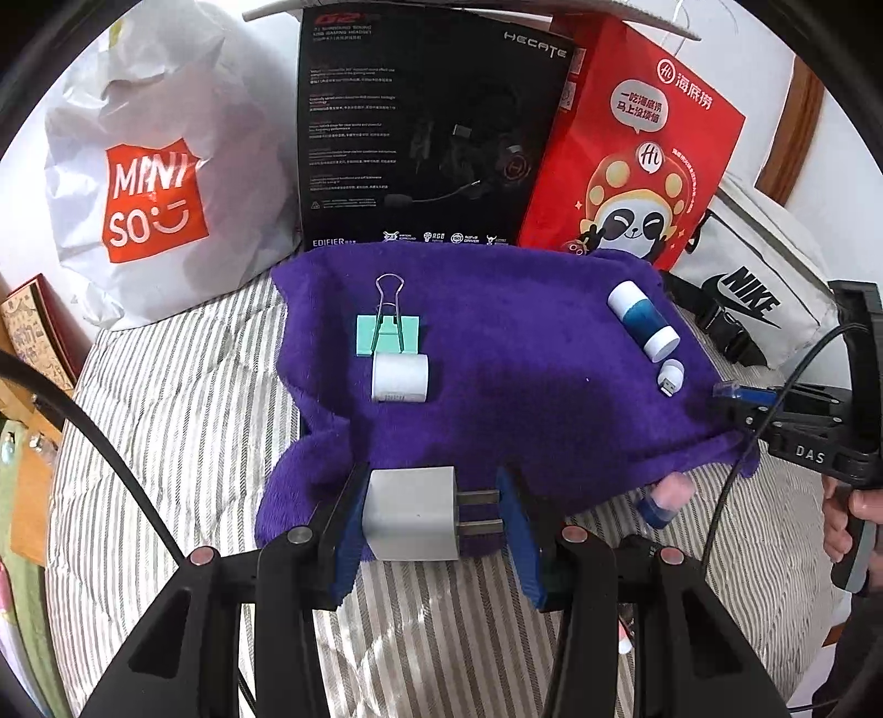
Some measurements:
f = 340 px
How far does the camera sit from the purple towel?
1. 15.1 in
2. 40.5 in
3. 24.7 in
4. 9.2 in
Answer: 4. 9.2 in
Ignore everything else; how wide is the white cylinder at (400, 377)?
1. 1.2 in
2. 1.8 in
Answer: 1. 1.2 in
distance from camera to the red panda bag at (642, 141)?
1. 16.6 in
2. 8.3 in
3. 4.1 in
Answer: 2. 8.3 in
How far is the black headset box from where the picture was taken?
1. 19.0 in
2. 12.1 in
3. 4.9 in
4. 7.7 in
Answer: 4. 7.7 in
